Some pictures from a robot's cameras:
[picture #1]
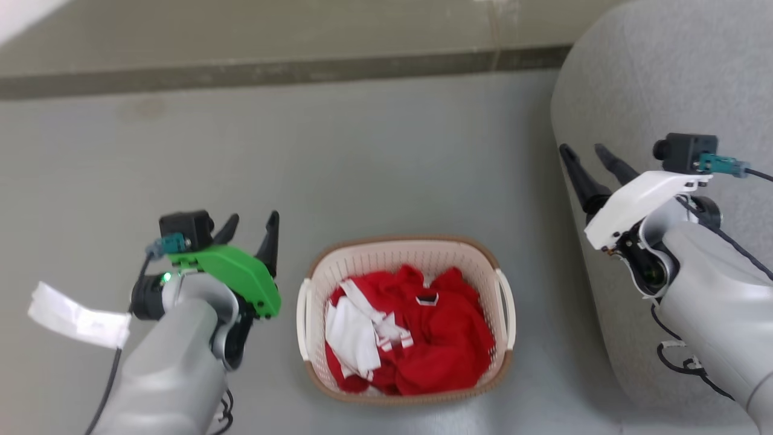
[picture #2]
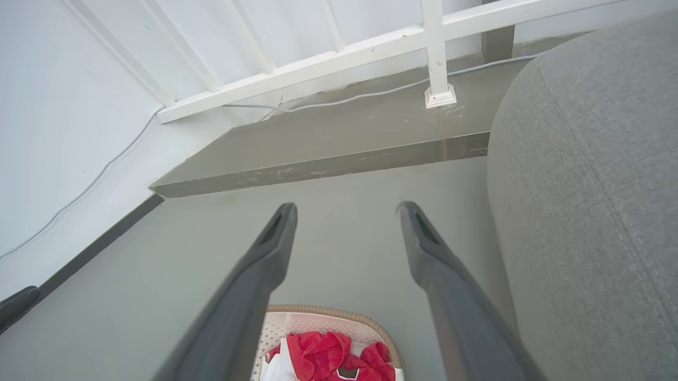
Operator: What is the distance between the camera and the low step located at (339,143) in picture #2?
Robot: The distance from the camera to the low step located at (339,143) in picture #2 is 69.0 cm.
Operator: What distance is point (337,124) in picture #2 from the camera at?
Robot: From the lens, point (337,124) in picture #2 is about 74.7 cm away.
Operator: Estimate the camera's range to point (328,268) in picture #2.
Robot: Looking through the camera, point (328,268) in picture #2 is about 55.8 cm away.
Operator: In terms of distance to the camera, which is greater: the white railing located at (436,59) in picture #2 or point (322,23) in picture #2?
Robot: Seen from the camera, of the white railing located at (436,59) in picture #2 and point (322,23) in picture #2 the further one is point (322,23) in picture #2.
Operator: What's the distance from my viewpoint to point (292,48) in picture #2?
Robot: Point (292,48) in picture #2 sits 84.3 cm from the camera.
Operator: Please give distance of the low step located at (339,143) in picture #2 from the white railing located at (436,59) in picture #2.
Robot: From the low step located at (339,143) in picture #2 to the white railing located at (436,59) in picture #2 it is 29.7 cm.
